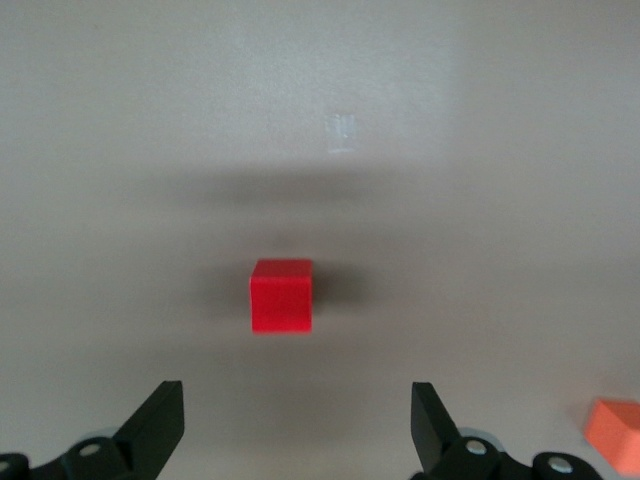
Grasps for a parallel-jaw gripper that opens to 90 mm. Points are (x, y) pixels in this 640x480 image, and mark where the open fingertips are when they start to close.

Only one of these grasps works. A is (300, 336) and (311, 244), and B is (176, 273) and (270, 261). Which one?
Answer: A

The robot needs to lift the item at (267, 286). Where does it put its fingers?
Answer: [[242, 291], [323, 291]]

